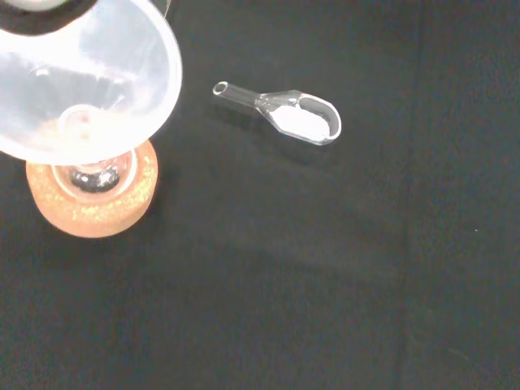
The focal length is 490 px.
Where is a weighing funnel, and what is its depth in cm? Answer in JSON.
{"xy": [293, 115], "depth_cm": 40.0}
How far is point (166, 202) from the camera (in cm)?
35.6
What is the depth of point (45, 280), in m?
0.315
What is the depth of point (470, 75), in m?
0.489
